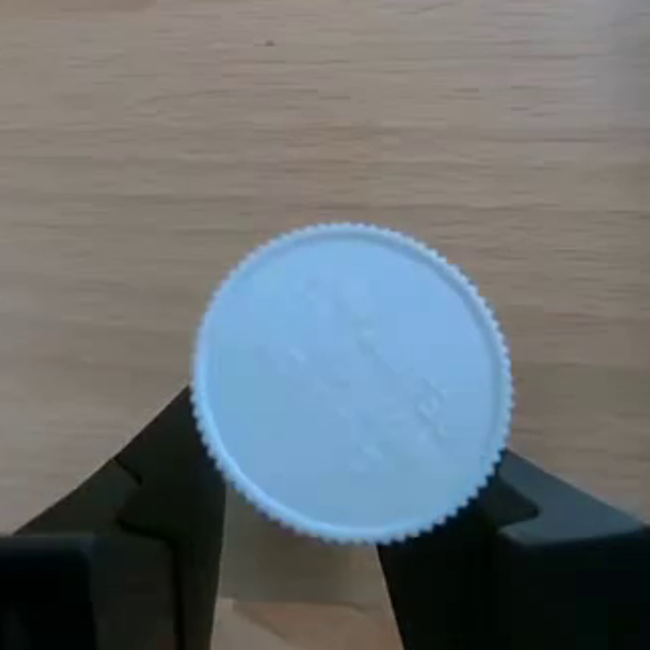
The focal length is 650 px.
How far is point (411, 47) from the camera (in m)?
0.129
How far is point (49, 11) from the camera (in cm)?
14.3
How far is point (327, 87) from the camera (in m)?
0.129
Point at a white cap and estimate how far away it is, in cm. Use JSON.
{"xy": [353, 385], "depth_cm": 5.4}
